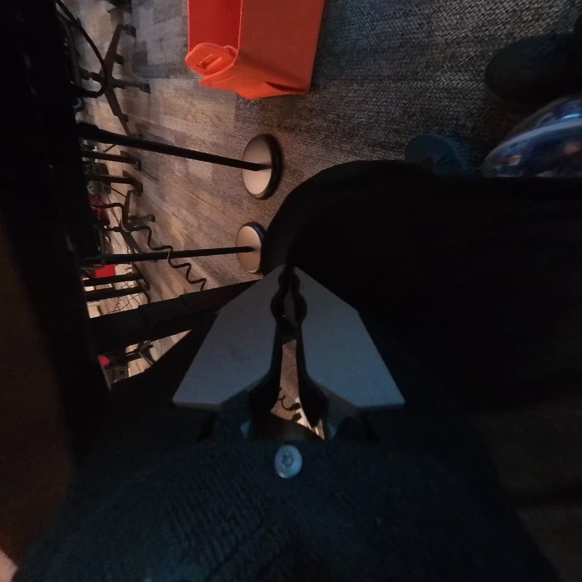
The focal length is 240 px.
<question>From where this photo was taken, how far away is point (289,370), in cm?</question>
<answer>115.6 cm, roughly.</answer>
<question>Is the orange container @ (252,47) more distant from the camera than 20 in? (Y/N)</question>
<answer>Y</answer>
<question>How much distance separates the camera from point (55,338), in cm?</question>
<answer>Roughly 21.8 cm.</answer>
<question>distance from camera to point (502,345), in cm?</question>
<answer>Somewhere near 11.0 cm.</answer>
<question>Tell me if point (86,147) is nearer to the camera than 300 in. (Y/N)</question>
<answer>Y</answer>
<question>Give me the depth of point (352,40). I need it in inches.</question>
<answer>It's roughly 26.3 in from the lens.</answer>
